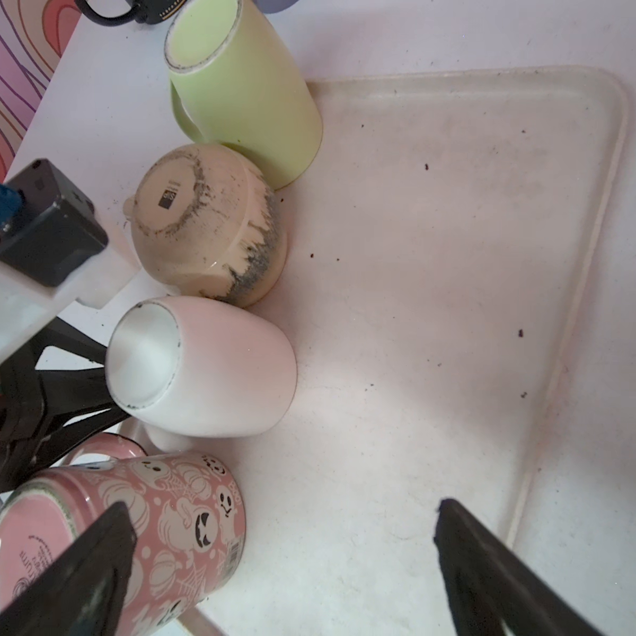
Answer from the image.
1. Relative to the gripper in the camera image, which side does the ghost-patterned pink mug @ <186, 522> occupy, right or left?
left
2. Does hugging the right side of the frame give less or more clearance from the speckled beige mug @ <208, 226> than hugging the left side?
more
